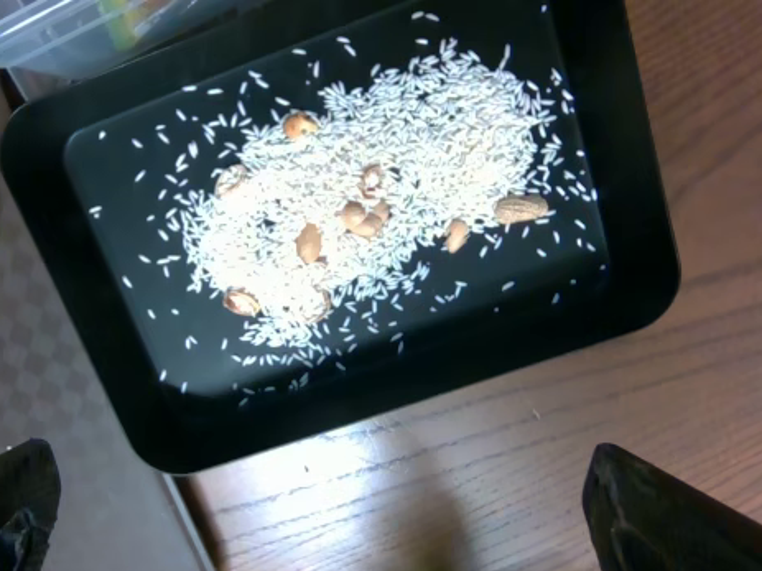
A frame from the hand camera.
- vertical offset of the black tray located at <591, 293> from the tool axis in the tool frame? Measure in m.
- Down by 0.046 m
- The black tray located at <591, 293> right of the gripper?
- Yes
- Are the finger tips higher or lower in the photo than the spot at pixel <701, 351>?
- Lower
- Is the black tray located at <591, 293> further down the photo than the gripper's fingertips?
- No
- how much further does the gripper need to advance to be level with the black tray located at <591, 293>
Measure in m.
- 0.186 m
